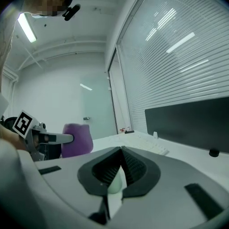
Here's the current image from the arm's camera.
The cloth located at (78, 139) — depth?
0.20 m.

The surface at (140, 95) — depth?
0.69 m.

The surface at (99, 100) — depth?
1.89 m.

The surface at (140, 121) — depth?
0.74 m.

